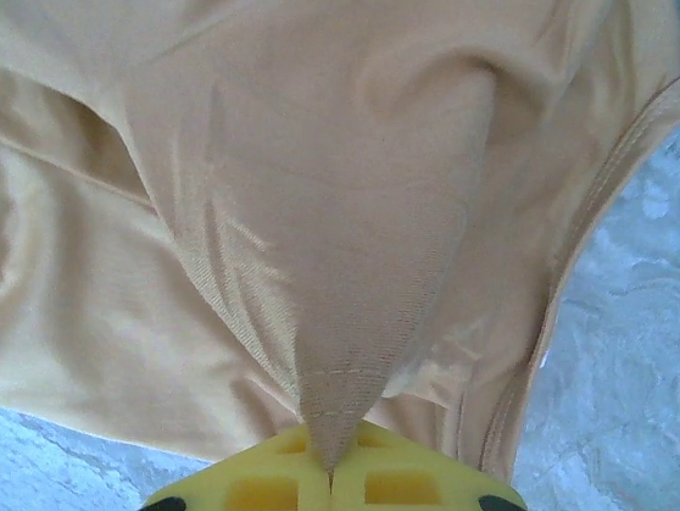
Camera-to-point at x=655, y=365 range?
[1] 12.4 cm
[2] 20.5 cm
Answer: [2] 20.5 cm
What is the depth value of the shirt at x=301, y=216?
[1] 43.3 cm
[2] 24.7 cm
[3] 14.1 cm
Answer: [3] 14.1 cm
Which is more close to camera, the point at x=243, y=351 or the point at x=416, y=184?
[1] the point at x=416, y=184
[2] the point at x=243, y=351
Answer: [1] the point at x=416, y=184
